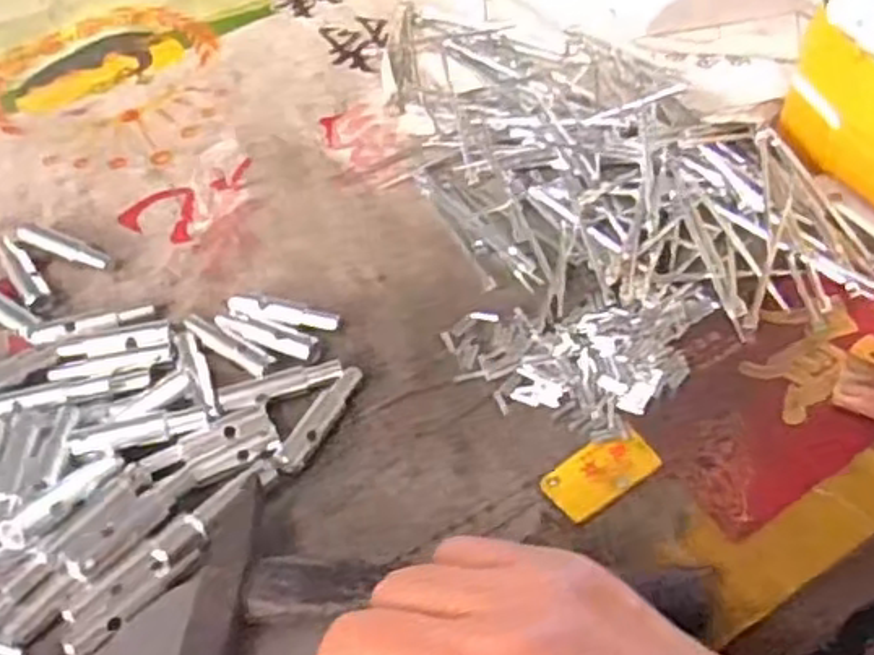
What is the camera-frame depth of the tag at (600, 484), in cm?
36.9
